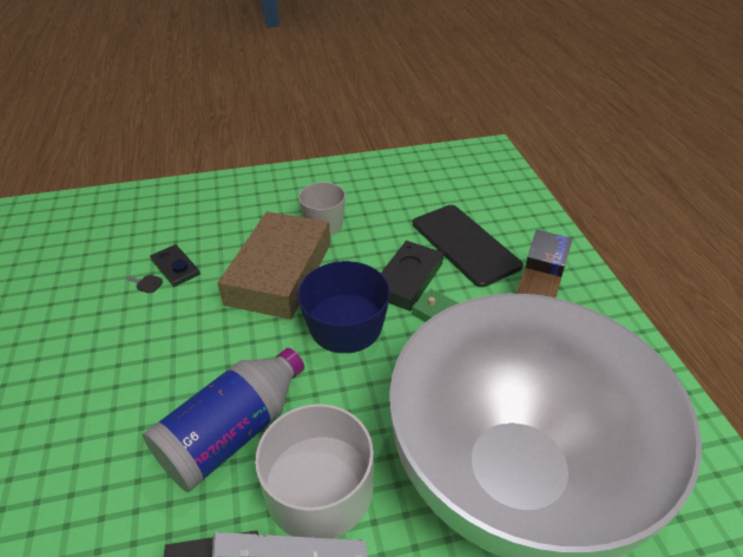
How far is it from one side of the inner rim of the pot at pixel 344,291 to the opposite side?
99 mm
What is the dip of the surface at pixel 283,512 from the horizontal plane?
90 deg
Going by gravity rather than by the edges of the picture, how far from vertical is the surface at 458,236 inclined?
90 deg
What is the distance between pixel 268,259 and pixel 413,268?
180 mm
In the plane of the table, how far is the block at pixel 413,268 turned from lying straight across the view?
62 deg
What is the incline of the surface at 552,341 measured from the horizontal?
63 deg
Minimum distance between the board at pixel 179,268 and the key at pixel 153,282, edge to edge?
5 mm
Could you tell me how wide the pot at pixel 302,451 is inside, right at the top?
95 mm
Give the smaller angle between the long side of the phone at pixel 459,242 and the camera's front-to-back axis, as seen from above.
30 deg
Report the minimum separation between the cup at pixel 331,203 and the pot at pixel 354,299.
112 mm
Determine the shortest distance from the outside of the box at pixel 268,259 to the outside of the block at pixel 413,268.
80 mm
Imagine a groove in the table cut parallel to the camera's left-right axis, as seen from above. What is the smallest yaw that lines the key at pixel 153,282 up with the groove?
21 deg
